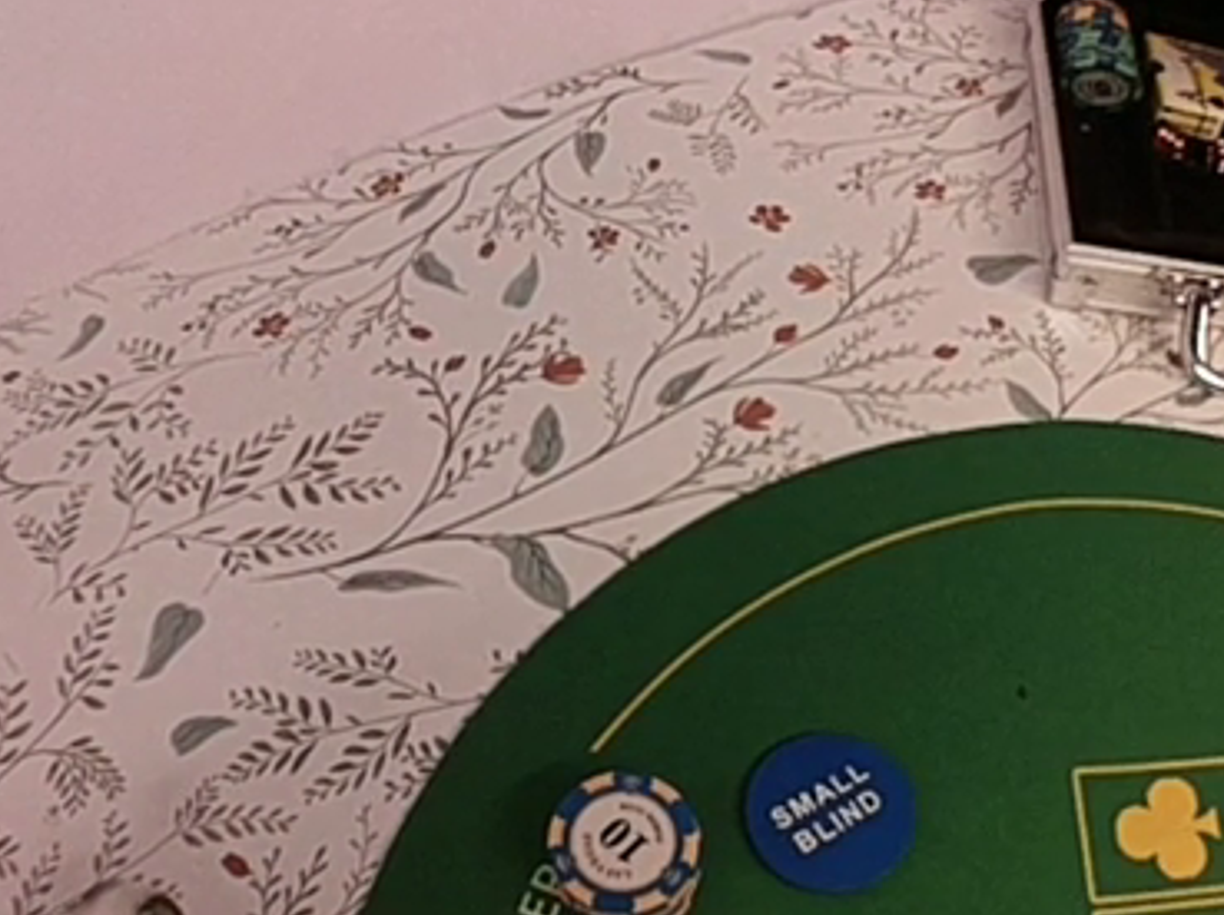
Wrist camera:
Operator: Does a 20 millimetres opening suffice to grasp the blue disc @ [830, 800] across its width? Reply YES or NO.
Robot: NO
